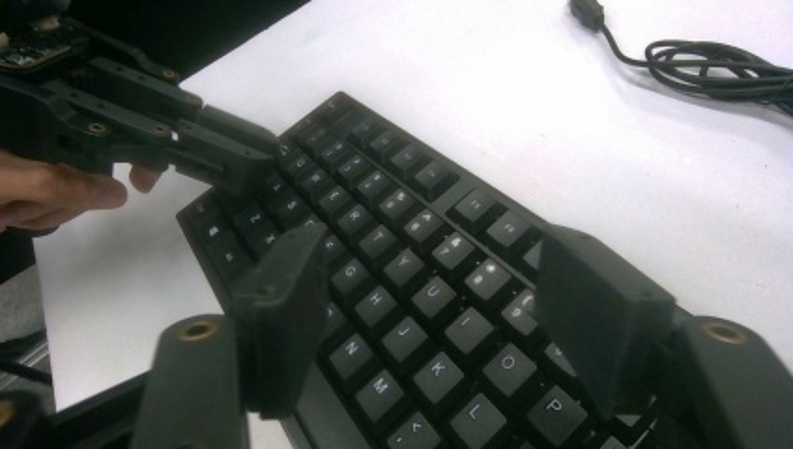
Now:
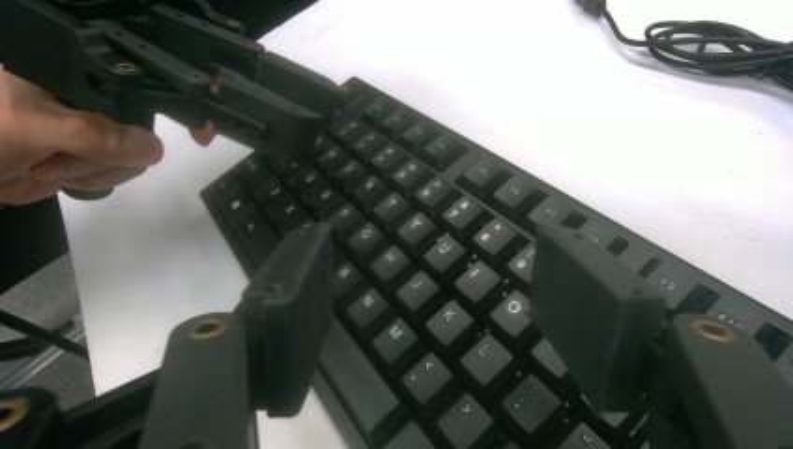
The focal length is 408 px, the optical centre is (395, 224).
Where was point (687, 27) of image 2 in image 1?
[690, 47]
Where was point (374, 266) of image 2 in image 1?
[359, 309]
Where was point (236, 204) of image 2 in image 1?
[214, 231]
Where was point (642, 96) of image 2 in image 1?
[642, 120]
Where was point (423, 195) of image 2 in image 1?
[412, 229]
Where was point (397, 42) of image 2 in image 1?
[387, 52]
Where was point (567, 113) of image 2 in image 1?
[564, 136]
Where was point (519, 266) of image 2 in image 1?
[513, 315]
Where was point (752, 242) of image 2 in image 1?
[761, 288]
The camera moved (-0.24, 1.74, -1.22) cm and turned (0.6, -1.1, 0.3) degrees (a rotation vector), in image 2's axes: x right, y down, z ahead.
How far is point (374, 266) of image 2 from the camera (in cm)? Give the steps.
In image 1: (359, 309)
Lens distortion: small
Without the rotation = (359, 309) rotated by (-0.6, 1.1, -0.3) degrees = (367, 314)
Parallax in y = 314 − 266 = 48 px
Pixels from centre = 314 − 224 = 90 px
Depth = (focal length × move down − pixels from centre × move ahead) / parallax = (408 × 1.74 − 90 × (-1.22)) / 48 = (709.92 − (-109.8)) / 48 = 819.72 / 48 = 17.1 cm
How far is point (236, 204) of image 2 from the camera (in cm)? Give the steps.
In image 1: (214, 231)
Lens distortion: small
Without the rotation = (214, 231) rotated by (-0.6, 1.1, -0.3) degrees = (223, 236)
Parallax in y = 236 − 204 = 32 px
Pixels from centre = 236 − 224 = 12 px
Depth = (focal length × move down − pixels from centre × move ahead) / parallax = (408 × 1.74 − 12 × (-1.22)) / 32 = (709.92 − (-14.64)) / 32 = 724.56 / 32 = 22.6 cm
